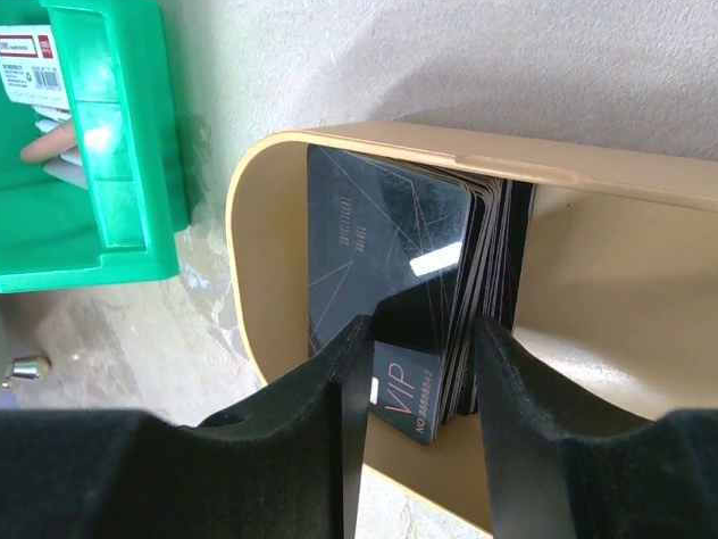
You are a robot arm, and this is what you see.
Tell me which way, left or right, the TCP should go for the tan tray seen at 712,276. Format: JSON

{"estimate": "right"}

How far would the fingers have to move in a straight line to touch the green bin seen at 40,234 (mm)? Format: JSON

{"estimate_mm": 194}

i need the depth for the tan tray seen at 712,276
Report lengths in mm. Format: JSON

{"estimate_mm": 117}

